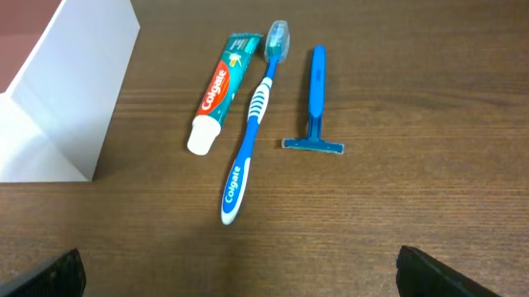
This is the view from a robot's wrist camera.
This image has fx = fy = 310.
**How wide is the toothpaste at pixel <242, 43> from the gripper's point of view? Answer in a sentence.**
It's about 0.022 m across.

